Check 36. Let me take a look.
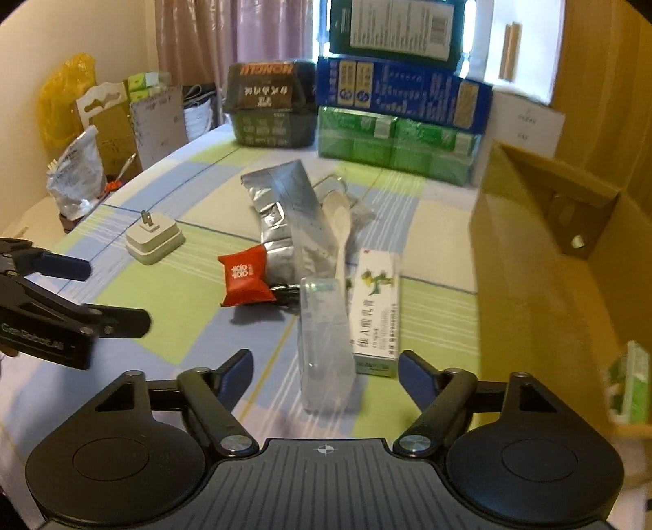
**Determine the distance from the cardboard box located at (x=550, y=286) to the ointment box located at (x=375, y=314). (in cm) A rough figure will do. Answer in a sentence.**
The 3D distance between the cardboard box located at (x=550, y=286) and the ointment box located at (x=375, y=314) comes to 14 centimeters.

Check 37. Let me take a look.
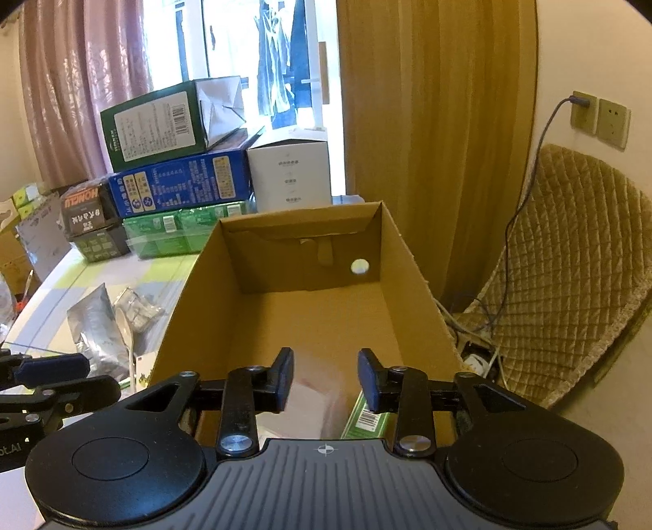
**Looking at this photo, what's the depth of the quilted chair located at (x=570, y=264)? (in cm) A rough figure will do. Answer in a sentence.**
The quilted chair located at (x=570, y=264) appears at a camera distance of 48 centimeters.

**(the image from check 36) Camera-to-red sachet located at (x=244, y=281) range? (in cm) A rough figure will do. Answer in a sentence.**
The red sachet located at (x=244, y=281) lies at roughly 26 centimeters from the camera.

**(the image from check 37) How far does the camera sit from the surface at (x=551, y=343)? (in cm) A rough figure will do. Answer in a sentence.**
The distance from the camera to the surface at (x=551, y=343) is 52 centimeters.

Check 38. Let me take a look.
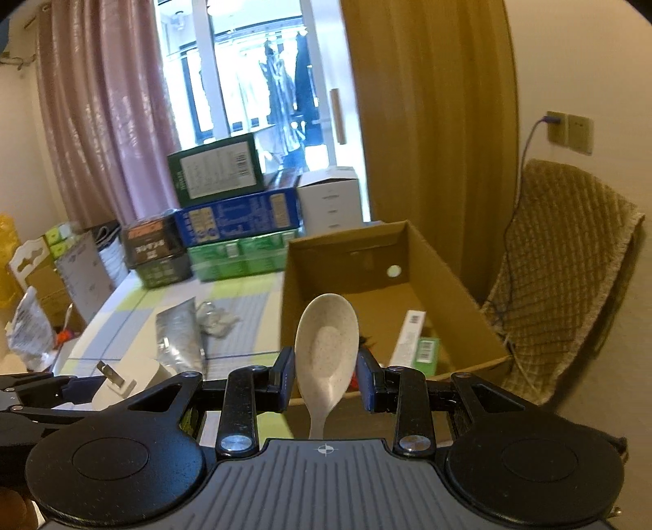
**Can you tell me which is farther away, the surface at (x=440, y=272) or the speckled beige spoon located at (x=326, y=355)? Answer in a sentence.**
Of the pair the surface at (x=440, y=272) and the speckled beige spoon located at (x=326, y=355), the one farther out is the surface at (x=440, y=272).

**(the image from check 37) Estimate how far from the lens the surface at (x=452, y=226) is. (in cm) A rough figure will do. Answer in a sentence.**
The surface at (x=452, y=226) lies at roughly 77 centimeters from the camera.

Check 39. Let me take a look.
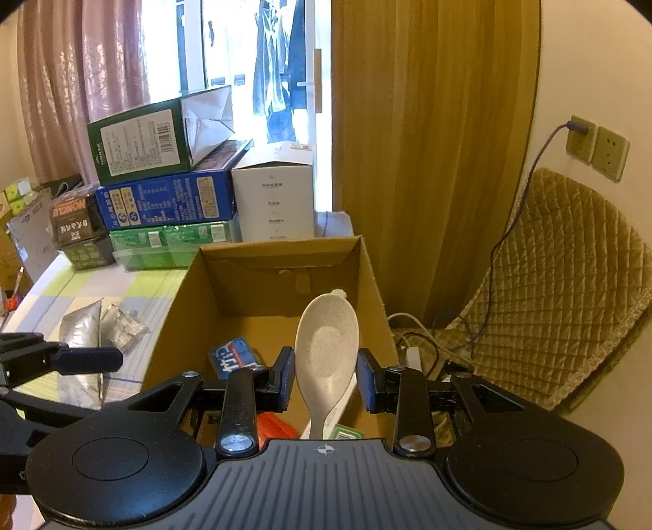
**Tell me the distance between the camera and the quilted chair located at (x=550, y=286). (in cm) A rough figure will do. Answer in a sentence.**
The camera's distance to the quilted chair located at (x=550, y=286) comes out to 51 centimeters.

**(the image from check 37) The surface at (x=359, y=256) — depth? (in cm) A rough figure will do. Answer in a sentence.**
As far as I can tell, the surface at (x=359, y=256) is 42 centimeters from the camera.

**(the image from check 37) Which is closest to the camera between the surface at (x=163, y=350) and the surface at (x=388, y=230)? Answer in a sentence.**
Of the surface at (x=163, y=350) and the surface at (x=388, y=230), the one in front from the camera's view is the surface at (x=163, y=350).

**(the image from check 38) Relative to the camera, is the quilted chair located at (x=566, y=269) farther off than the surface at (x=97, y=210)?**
No.

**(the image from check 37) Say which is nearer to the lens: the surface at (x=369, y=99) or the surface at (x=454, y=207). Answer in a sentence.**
Comparing the surface at (x=369, y=99) with the surface at (x=454, y=207), the nearer to the camera is the surface at (x=369, y=99).

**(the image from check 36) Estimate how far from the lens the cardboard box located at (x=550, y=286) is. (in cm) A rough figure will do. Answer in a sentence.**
The image puts the cardboard box located at (x=550, y=286) at a depth of 14 centimeters.

